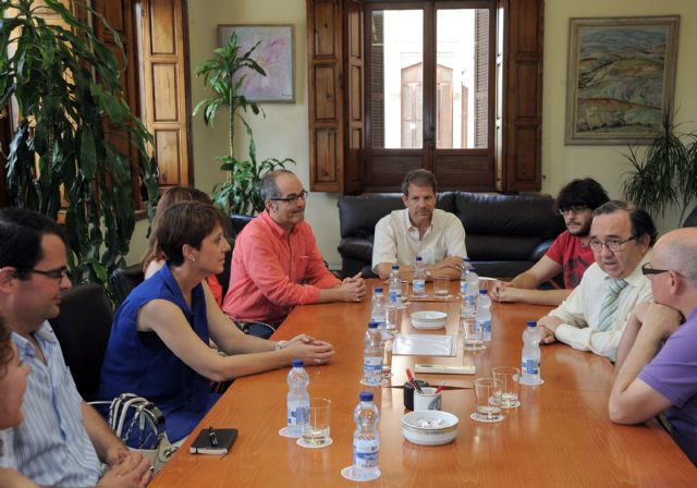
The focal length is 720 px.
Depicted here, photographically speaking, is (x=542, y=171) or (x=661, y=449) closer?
(x=661, y=449)

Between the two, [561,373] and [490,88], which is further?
[490,88]

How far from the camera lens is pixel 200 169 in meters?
7.19

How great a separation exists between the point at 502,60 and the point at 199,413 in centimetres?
571

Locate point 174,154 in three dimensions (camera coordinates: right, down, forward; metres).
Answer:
(-1.56, -0.81, 6.45)

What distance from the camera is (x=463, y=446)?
1.63m

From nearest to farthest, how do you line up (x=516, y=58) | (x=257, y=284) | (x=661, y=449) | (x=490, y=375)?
(x=661, y=449) < (x=490, y=375) < (x=257, y=284) < (x=516, y=58)

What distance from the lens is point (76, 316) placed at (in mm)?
2281

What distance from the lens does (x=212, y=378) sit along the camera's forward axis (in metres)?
2.18

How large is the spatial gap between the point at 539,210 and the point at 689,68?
2.52 m

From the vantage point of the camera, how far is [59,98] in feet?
9.69

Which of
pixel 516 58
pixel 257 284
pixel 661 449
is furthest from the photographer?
pixel 516 58

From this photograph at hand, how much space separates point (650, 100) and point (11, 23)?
615 cm

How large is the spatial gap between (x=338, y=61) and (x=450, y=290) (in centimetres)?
399

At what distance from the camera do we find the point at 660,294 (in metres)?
1.90

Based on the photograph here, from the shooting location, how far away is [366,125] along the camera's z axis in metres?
7.61

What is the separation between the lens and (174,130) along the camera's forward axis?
6.42 meters

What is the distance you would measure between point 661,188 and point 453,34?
8.44 ft

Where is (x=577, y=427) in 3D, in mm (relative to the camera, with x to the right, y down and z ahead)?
(557, 446, 1749)

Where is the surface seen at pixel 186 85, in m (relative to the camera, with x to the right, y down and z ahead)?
(-1.46, -1.43, 6.50)

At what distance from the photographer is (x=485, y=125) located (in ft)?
24.8

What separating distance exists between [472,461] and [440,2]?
650 centimetres

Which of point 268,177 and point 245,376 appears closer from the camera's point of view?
point 245,376
